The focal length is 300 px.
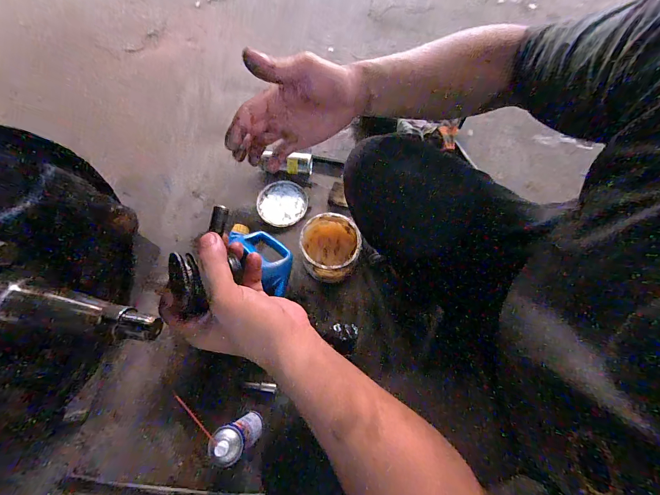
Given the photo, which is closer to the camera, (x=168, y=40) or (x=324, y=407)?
(x=324, y=407)

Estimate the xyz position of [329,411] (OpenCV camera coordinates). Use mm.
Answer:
(-1, 130, 234)

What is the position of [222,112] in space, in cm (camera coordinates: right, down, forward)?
(-47.7, -59.9, 131.4)

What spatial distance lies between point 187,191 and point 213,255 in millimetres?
774

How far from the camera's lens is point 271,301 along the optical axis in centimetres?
25.2

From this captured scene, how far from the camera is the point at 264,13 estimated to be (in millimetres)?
1464

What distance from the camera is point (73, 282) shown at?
13.62 inches

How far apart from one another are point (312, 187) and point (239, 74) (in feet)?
2.73

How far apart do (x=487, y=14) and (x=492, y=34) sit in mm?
1300

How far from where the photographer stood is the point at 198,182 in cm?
92.5

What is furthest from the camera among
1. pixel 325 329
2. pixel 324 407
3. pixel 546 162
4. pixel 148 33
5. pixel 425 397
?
pixel 148 33

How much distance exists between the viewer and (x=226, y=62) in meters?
1.33

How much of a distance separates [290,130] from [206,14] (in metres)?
1.39

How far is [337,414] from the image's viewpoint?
234mm

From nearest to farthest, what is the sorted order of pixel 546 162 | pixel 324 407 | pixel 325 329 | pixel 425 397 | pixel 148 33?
pixel 324 407 < pixel 425 397 < pixel 325 329 < pixel 546 162 < pixel 148 33

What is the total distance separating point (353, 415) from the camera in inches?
9.31

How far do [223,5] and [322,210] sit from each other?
1163 millimetres

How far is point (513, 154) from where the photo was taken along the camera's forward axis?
3.126 ft

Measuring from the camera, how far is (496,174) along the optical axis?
100.1 centimetres

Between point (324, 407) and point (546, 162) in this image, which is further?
point (546, 162)

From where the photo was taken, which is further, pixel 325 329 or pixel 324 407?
pixel 325 329

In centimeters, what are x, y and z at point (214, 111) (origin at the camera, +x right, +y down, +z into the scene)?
(-51.1, -60.3, 131.1)

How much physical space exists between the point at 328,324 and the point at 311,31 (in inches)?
64.24
